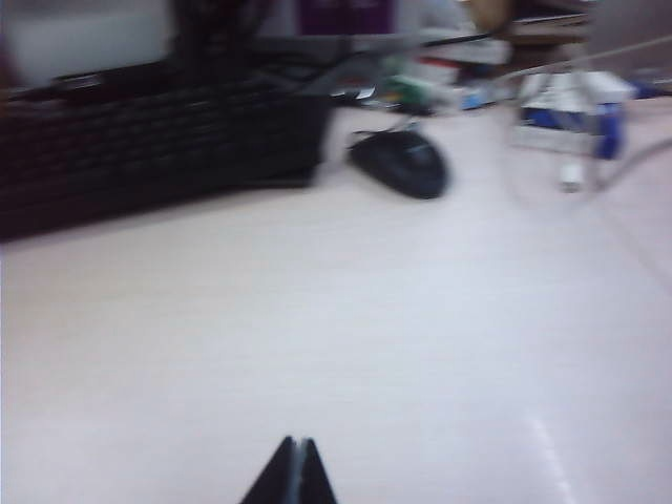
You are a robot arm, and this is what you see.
| depth to the surface at (515, 251) | 34.0 cm |
| distance between the surface at (223, 475) and the surface at (71, 64) | 55.2 cm |
| the surface at (223, 475) depth | 21.5 cm |
| measured depth of the surface at (71, 64) | 57.1 cm |
| camera-nearest of the surface at (204, 349) and the surface at (637, 96) | the surface at (204, 349) |
